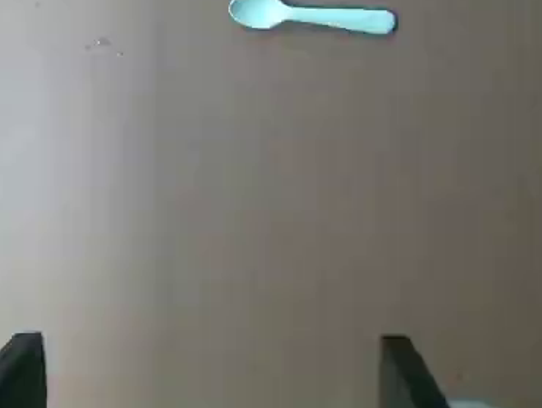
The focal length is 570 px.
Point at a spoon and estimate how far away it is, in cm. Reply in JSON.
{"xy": [261, 11], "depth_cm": 53.8}
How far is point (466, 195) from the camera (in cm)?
57.2
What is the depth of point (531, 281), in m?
0.589
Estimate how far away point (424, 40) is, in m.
0.544
